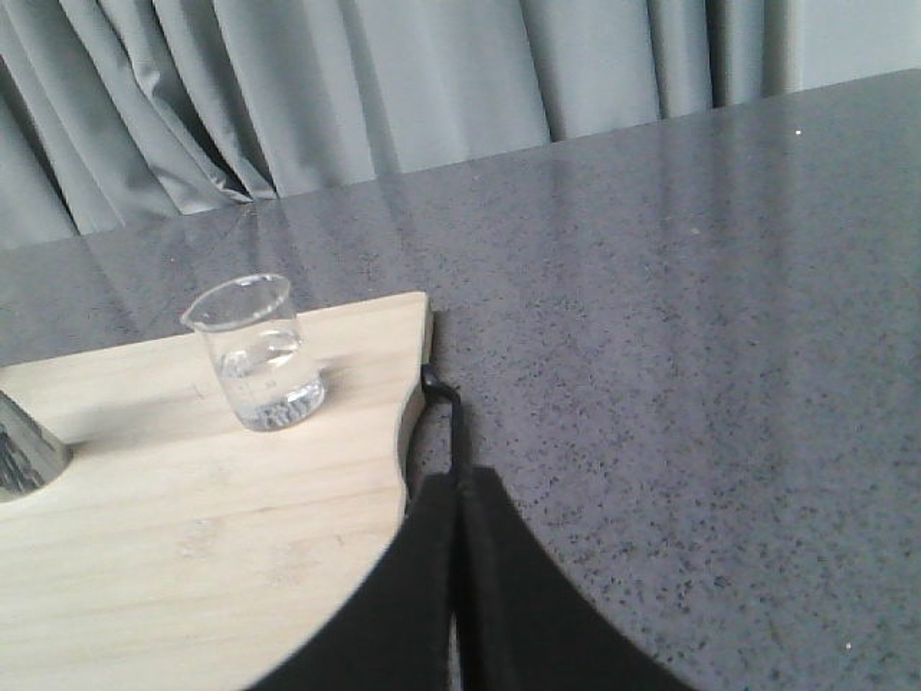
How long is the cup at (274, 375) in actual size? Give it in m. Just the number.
0.077
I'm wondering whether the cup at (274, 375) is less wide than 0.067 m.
yes
